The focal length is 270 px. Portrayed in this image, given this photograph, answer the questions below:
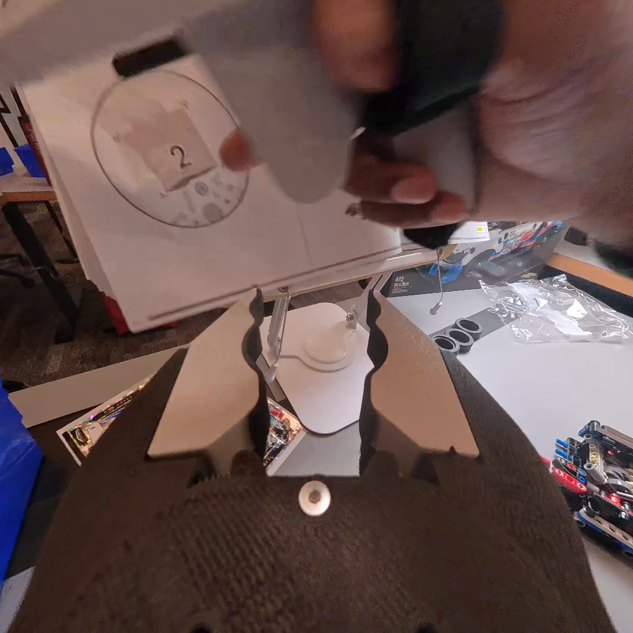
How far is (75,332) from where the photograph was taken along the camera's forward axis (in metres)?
1.446

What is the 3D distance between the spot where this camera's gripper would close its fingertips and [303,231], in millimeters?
60

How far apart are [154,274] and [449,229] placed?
0.561 ft

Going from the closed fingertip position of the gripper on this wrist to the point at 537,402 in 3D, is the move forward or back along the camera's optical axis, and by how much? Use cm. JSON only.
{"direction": "forward", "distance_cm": 18.9}

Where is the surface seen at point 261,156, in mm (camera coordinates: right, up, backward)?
(-15, 45, -74)

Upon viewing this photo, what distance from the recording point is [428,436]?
0.213 ft

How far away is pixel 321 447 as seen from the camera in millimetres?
275

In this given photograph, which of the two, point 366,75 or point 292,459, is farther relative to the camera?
point 292,459

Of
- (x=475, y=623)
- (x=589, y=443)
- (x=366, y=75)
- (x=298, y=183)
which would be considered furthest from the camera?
(x=589, y=443)

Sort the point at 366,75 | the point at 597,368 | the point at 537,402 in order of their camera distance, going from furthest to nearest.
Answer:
1. the point at 597,368
2. the point at 537,402
3. the point at 366,75

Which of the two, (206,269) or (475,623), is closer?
(475,623)

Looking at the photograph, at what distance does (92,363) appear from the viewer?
4.203 ft

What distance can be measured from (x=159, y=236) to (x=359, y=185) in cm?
12.3

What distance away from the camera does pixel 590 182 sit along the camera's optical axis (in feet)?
0.282

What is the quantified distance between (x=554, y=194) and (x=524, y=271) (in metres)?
0.617

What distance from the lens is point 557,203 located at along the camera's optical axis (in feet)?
0.322

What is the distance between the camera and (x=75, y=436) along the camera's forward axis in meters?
0.269

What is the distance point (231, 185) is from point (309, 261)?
0.071m

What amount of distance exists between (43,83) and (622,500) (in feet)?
1.634

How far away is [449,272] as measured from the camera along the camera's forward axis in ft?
1.734

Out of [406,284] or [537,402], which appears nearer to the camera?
[537,402]

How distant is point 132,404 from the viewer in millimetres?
72

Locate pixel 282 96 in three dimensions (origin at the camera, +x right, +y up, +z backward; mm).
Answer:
(-9, 55, -66)

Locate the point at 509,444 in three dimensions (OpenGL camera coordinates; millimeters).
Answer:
(46, -31, -64)

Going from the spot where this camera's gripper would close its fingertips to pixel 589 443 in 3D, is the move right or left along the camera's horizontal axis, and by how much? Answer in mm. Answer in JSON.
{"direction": "right", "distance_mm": 272}

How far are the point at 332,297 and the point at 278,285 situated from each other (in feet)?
1.332

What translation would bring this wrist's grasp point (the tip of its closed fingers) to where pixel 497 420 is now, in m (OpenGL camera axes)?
(0.047, -0.041, 0.083)
